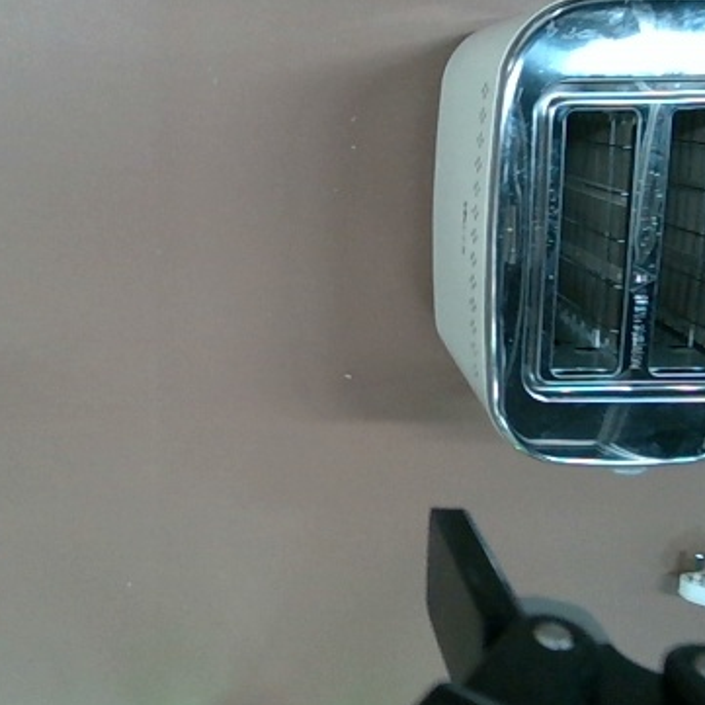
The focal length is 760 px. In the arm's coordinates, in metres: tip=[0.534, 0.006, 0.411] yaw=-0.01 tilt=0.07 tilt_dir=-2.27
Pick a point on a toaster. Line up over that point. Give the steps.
Toaster: pixel (620, 129)
Spot straight below the gripper: (268, 233)
Offset right in the image ≈ 0.187 m
Offset up in the image ≈ 0.079 m
Image right, in the arm's axes = (cos(yaw), sin(yaw)) = (cos(-0.01), sin(-0.01)) = (1.000, -0.010)
Image up, in the arm's axes = (-sin(yaw), cos(yaw)) = (0.010, 1.000)
Move = offset right × image right + offset up × image up = 0.187 × (1.000, -0.010) + 0.079 × (0.010, 1.000) = (0.188, 0.077) m
New position = tip + move = (0.534, 0.006) + (0.188, 0.077) = (0.722, 0.083) m
Distance to move = √(0.188² + 0.077²) = 0.203 m
Lined up already (within 0.02 m)? 0.203 ≥ 0.02, so no
